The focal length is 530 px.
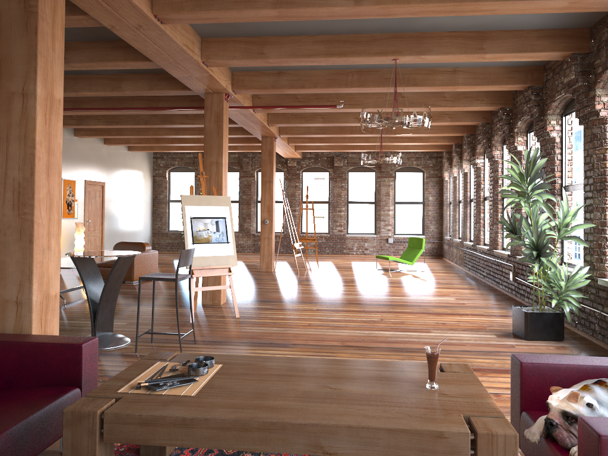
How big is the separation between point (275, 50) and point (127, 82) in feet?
9.43

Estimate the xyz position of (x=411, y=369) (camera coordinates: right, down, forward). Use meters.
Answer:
(0.55, 0.85, 2.69)

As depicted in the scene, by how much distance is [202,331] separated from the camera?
19.4 ft

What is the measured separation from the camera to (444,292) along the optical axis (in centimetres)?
910

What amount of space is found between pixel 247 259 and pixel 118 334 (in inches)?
388

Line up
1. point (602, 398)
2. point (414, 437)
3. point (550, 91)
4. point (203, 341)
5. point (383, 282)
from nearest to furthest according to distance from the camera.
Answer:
point (414, 437)
point (602, 398)
point (203, 341)
point (550, 91)
point (383, 282)

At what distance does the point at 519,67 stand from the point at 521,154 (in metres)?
1.77

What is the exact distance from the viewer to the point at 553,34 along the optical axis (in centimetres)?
575

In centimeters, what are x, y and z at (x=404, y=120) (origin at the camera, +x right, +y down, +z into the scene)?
(108, -89, 566)

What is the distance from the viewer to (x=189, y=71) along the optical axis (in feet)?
21.3

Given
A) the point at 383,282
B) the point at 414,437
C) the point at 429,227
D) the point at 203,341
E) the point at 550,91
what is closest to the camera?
the point at 414,437

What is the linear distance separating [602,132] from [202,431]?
533 cm

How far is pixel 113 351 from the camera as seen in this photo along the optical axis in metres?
5.03

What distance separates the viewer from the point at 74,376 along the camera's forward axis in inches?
116

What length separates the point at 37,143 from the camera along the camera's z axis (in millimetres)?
3258

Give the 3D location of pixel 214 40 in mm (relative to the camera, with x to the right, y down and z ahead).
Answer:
(-1055, -1918, 6166)

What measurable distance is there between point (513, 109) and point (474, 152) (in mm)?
2987

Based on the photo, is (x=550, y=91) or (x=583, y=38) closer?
(x=583, y=38)

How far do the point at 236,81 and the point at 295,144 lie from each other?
19.8 feet

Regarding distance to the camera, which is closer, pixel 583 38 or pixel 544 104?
pixel 583 38

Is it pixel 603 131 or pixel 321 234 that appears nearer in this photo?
pixel 603 131

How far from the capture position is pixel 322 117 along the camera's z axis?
10.4 meters

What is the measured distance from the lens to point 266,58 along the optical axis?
6093 millimetres
